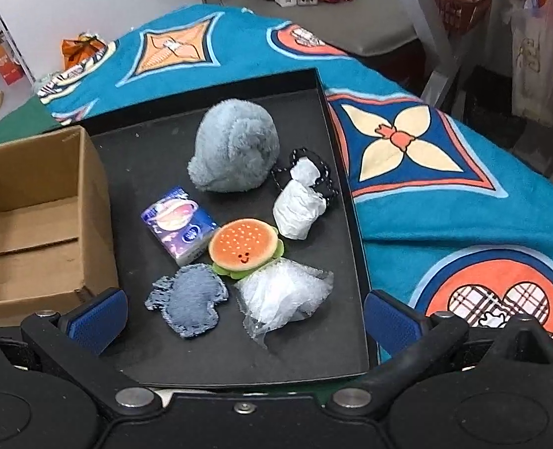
far object the spot at (x=43, y=68) vs the spot at (x=520, y=65): The spot at (x=43, y=68).
the spot at (x=42, y=286) compared to the spot at (x=148, y=112), nearer: The spot at (x=42, y=286).
viewer distance to the spot at (x=304, y=388): 23.5cm.
depth to the spot at (x=520, y=255): 28.1cm.
distance camera to the spot at (x=258, y=194): 35.8cm.
